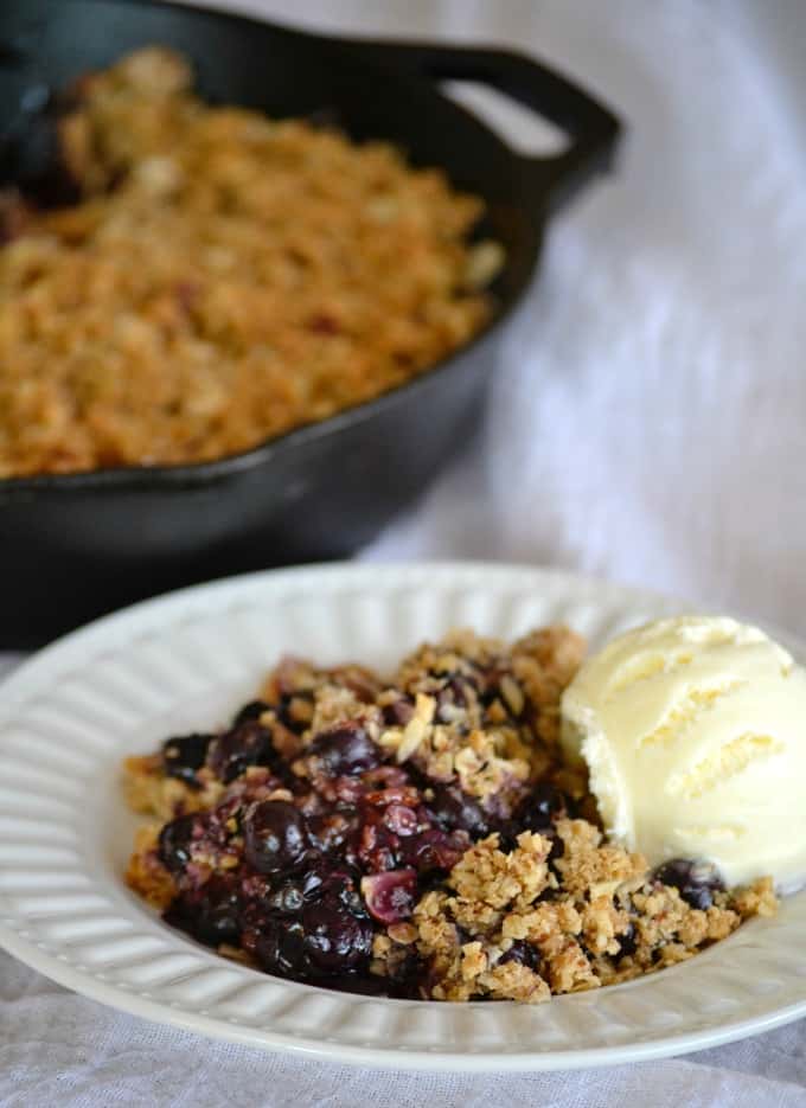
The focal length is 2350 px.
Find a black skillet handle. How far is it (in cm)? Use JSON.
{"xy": [528, 93], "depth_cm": 66.8}
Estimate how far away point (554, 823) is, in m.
0.43
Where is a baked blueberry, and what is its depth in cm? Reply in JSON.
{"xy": [275, 837], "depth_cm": 42.4}
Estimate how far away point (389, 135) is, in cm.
73.1
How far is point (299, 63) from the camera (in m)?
0.73
